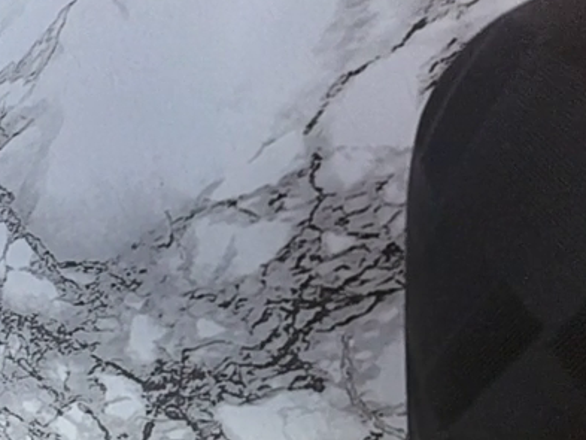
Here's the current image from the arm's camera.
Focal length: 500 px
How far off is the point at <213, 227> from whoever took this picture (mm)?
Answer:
122 millimeters.
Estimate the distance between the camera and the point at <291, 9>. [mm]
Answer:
110 millimeters.
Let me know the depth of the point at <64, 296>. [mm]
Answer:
148 millimeters.
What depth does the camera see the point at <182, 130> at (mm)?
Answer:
124 millimeters.
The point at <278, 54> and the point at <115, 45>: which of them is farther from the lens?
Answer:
The point at <115, 45>.
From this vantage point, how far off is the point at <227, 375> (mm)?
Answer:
123 millimeters.
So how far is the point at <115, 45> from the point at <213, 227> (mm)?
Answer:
61 millimeters.
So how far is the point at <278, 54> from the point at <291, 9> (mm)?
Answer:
11 millimeters.
